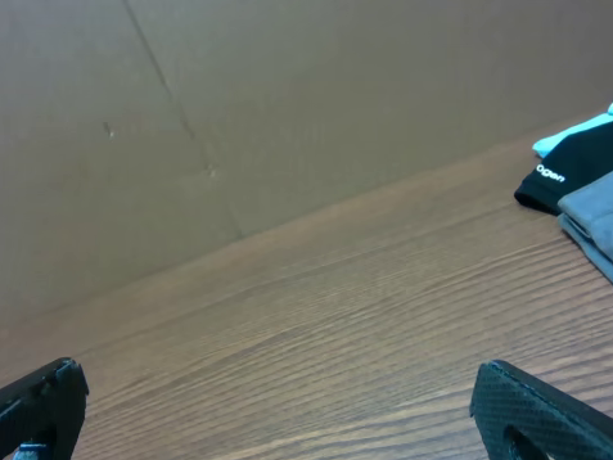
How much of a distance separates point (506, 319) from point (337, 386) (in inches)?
5.56

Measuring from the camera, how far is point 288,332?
412 millimetres

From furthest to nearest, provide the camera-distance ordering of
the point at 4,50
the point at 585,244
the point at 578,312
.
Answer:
the point at 4,50 → the point at 585,244 → the point at 578,312

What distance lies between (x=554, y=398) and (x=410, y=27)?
0.546 metres

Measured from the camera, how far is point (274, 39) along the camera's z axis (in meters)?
0.522

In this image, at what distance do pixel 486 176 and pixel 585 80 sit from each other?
0.677 feet

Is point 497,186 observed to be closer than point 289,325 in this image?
No

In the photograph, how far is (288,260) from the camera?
1.761 feet

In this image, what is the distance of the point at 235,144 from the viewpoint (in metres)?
0.580

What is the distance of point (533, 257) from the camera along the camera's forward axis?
38.0 cm

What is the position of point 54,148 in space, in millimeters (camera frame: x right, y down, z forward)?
(-351, -114, 556)

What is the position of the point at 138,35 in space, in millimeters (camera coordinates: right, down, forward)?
(-210, -243, 503)

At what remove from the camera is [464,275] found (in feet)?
1.290

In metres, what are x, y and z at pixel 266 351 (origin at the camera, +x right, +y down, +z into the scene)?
(-0.039, 0.116, 0.399)

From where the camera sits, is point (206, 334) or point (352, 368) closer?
point (352, 368)

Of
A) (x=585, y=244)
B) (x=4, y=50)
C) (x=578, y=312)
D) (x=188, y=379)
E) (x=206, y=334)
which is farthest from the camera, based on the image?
(x=4, y=50)

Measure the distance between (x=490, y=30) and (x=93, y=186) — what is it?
1.901 feet

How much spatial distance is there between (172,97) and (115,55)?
8.5 centimetres

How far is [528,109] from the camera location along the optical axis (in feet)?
1.948

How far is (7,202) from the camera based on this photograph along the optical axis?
22.98 inches

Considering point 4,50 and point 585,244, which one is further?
point 4,50

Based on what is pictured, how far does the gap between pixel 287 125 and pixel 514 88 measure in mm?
311

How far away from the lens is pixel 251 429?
32.4 centimetres
